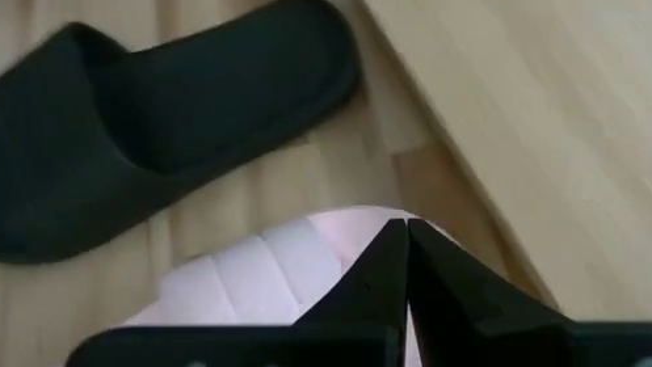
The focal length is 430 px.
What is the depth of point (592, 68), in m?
0.216
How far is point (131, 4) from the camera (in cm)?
30.4
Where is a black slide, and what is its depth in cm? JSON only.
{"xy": [106, 127], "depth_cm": 20.3}
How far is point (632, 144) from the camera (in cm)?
20.1
